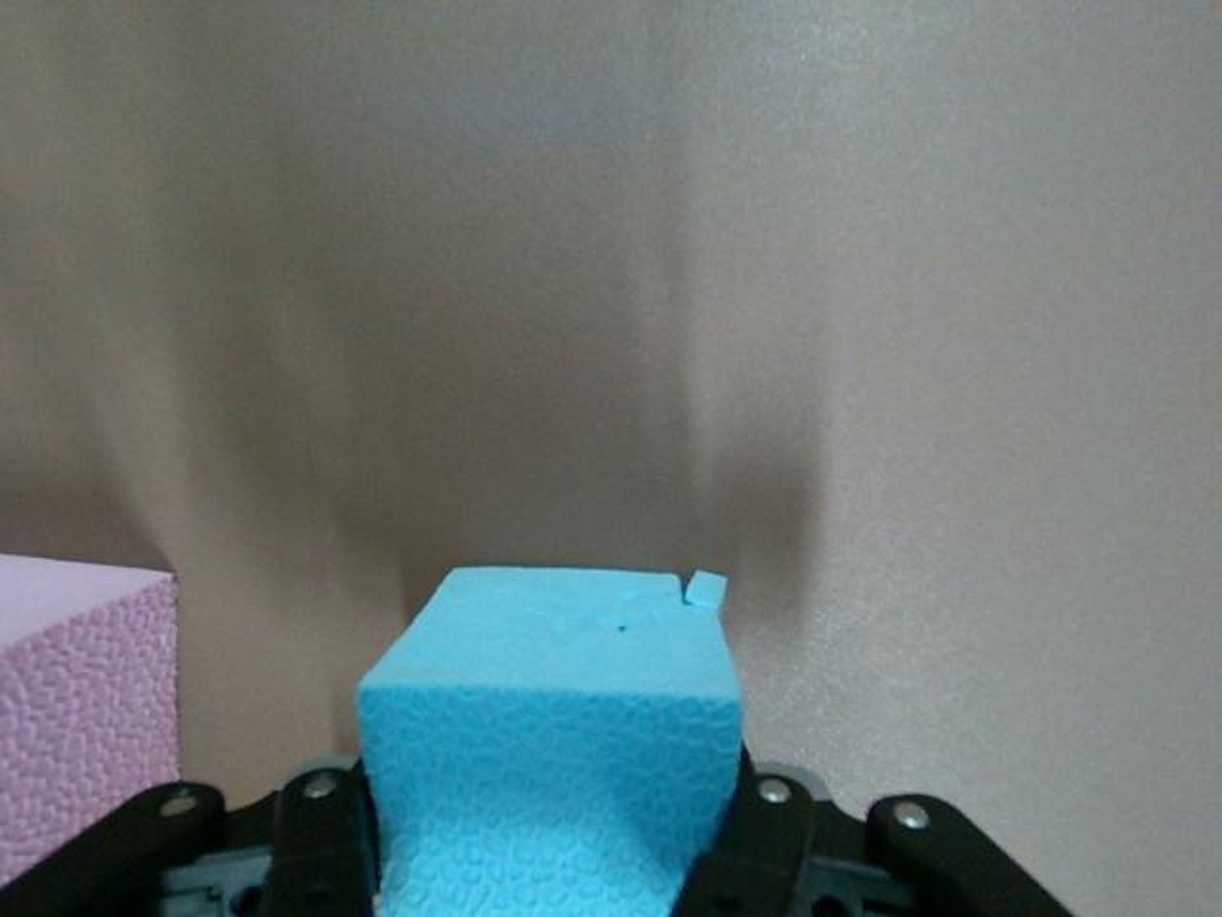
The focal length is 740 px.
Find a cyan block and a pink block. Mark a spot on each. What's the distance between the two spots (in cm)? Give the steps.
Cyan block: at (548, 717), depth ~ 10.6 cm
Pink block: at (86, 631), depth ~ 15.2 cm
Difference in the image plane ~ 10.0 cm
Depth difference = 15.2 - 10.6 = 4.6 cm
Distance = sqrt(difference in the image plane**2 + depth difference**2) = sqrt(10.0**2 + 4.6**2) = 11.0 cm
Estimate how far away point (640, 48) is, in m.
0.15
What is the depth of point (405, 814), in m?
0.11
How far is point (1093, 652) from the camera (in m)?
0.16
